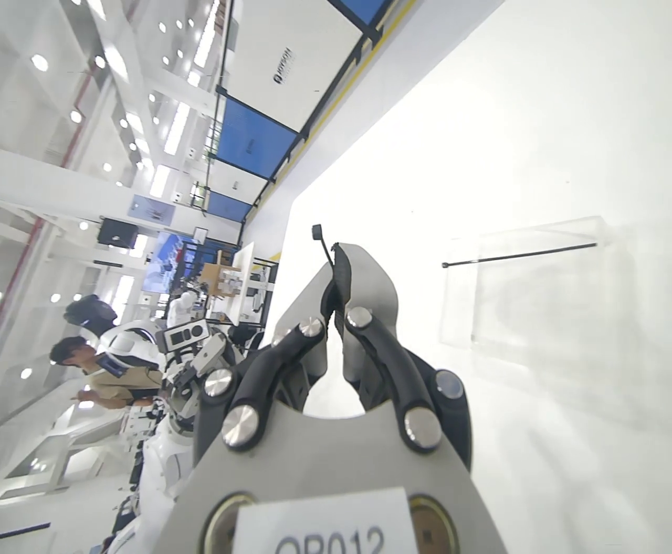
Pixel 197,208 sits four thousand six hundred seventy-nine millimetres from the camera.
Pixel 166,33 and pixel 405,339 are six thousand three hundred fifty-nine millimetres apart.
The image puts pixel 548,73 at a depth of two hundred eleven millimetres.
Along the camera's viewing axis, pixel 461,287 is two hundred forty millimetres out.
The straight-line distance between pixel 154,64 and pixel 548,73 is six thousand one hundred four millimetres.
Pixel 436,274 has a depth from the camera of two hundred seventy millimetres.
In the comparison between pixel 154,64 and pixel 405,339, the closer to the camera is pixel 405,339.
